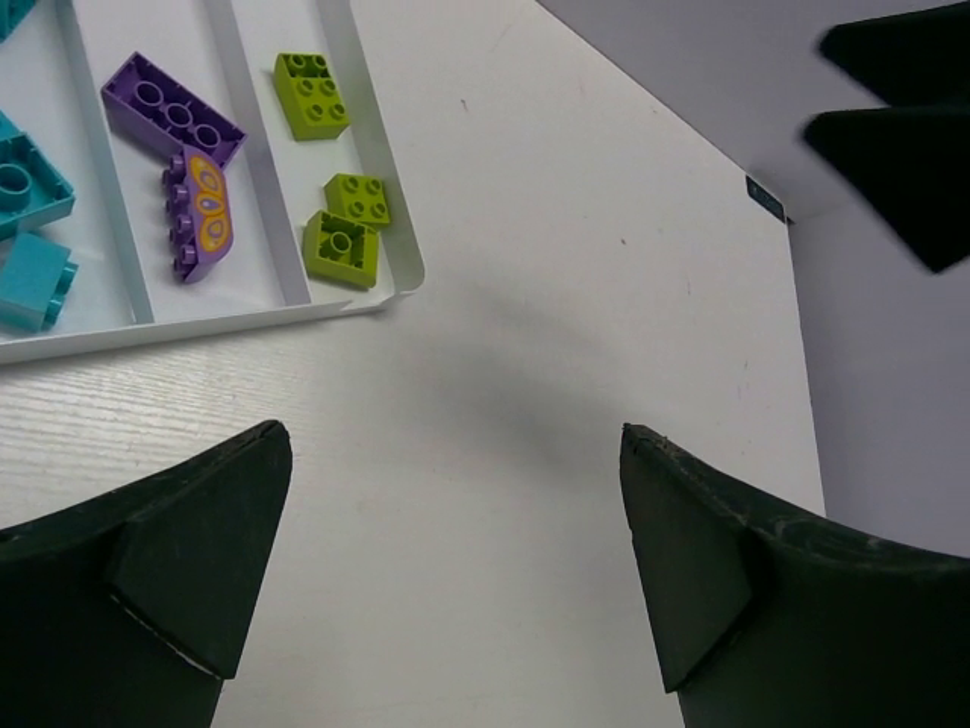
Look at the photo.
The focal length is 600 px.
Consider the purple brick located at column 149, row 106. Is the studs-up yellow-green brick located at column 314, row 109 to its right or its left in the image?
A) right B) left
A
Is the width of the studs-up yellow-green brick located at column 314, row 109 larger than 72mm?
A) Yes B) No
B
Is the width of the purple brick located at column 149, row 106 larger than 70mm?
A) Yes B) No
B
